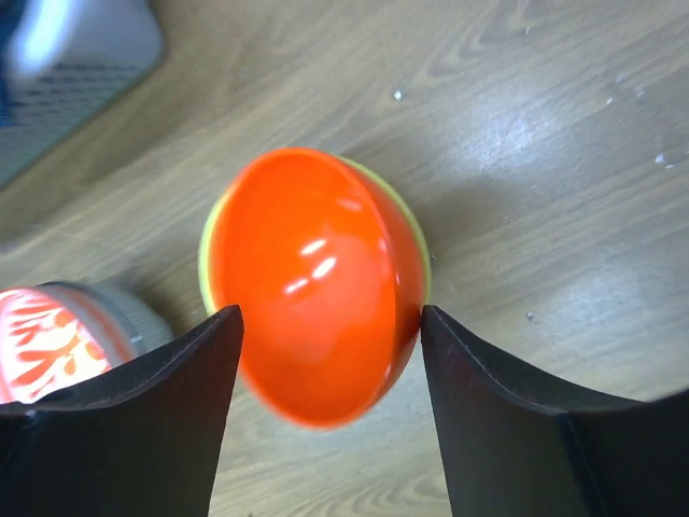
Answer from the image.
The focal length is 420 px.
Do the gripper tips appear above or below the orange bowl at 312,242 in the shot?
below
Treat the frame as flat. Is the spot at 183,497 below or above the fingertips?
below
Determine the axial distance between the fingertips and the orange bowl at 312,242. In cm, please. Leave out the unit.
4.5
